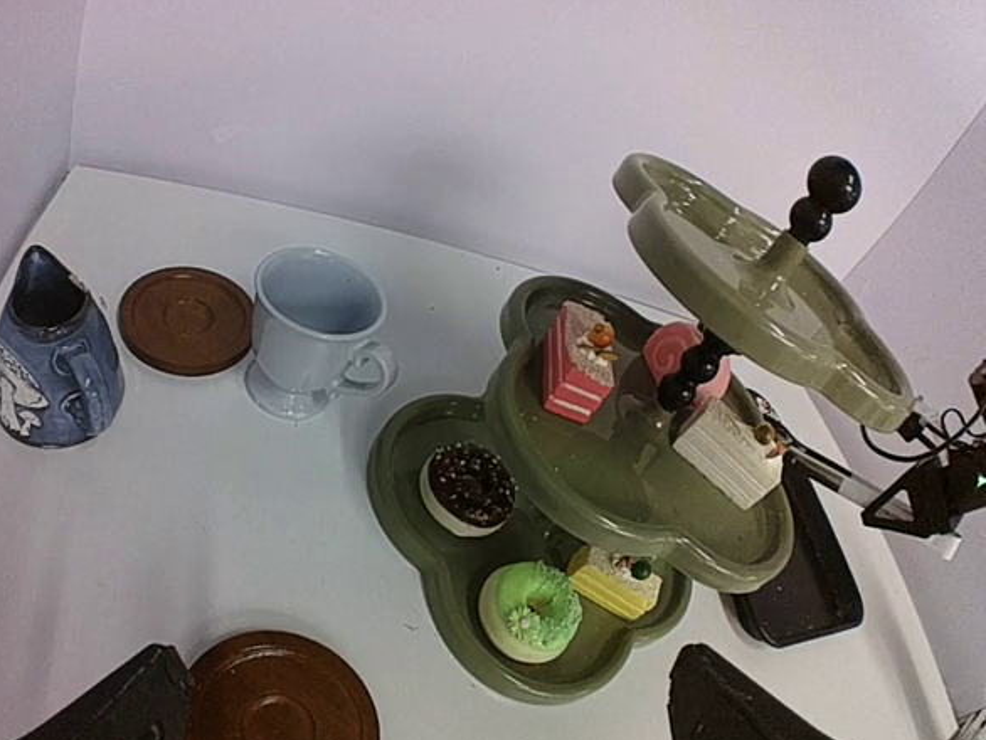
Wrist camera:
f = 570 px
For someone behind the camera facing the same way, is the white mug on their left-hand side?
Yes.
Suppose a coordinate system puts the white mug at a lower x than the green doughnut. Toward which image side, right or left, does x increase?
Right.
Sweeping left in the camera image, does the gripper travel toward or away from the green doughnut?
Away from.
